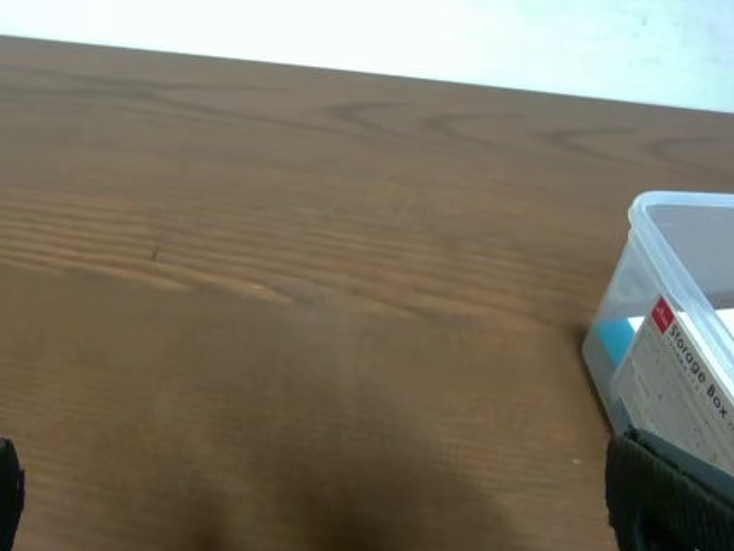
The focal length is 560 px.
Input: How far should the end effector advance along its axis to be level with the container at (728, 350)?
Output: 8.7 cm in the pointing direction.
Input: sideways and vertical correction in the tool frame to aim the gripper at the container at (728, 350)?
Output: It's 13.8 cm right and 3.8 cm down in the gripper's frame.
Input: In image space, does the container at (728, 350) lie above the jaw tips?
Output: Yes.
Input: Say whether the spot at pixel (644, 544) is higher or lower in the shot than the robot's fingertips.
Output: The spot at pixel (644, 544) is lower in the shot.
